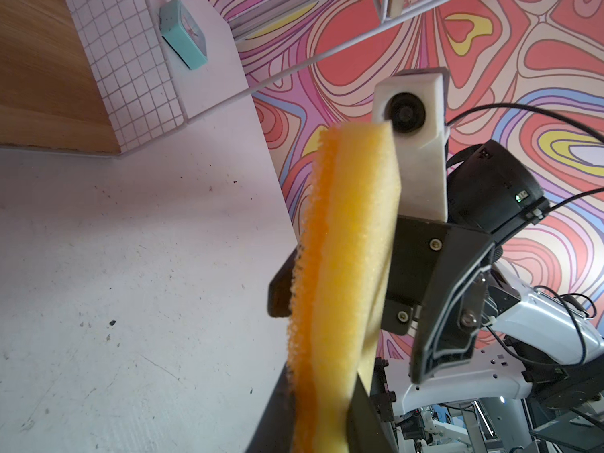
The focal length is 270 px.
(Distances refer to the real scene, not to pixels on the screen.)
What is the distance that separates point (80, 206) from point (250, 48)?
0.67 m

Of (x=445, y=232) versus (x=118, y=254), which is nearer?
(x=445, y=232)

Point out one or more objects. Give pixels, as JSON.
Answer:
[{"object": "foam", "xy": [346, 256]}]

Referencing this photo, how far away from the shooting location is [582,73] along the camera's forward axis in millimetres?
546

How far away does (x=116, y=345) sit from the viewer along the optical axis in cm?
20.6

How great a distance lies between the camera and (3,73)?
6.81 inches

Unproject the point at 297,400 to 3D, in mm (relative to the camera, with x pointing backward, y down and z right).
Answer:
(-73, 44, -1)

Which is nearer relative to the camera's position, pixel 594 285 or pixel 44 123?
pixel 44 123

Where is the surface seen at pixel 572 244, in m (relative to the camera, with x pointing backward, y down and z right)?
(-0.594, 0.039, 0.636)

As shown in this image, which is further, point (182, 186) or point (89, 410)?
point (182, 186)

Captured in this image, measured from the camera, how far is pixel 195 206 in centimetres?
33.8

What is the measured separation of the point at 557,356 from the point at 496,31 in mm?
639

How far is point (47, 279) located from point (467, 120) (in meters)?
0.75

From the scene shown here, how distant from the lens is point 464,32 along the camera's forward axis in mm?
596

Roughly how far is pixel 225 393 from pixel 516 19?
2.845ft

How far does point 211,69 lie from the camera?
0.49 m

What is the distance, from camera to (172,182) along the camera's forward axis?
1.021ft

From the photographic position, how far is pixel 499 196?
0.630 feet
